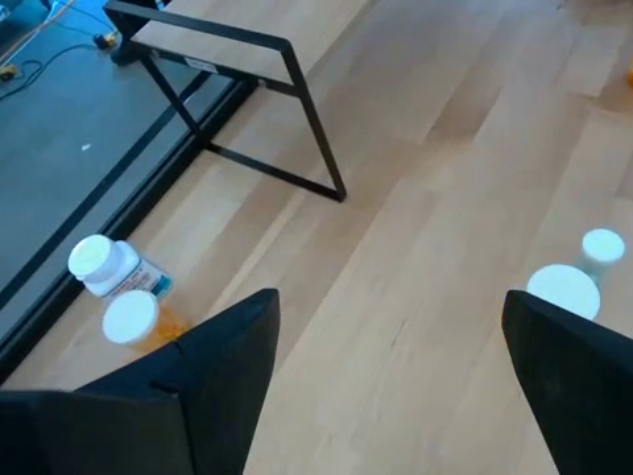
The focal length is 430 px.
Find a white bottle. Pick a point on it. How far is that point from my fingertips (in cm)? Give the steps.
Where the fingertips would meet: at (391, 316), depth ≈ 11.0 cm
White bottle: at (106, 264), depth ≈ 35.7 cm
Ahead = object depth - fingertip depth = 35.7 - 11.0 = 24.7 cm
Right of the fingertips ≈ -21.7 cm
Down from the fingertips ≈ 0.1 cm
Distance = √(ahead² + right² + down²) = √(24.7² + (-21.7)² + 0.1²) = 32.9 cm
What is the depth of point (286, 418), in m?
0.343
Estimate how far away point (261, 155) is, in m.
0.493
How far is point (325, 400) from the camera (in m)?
0.343
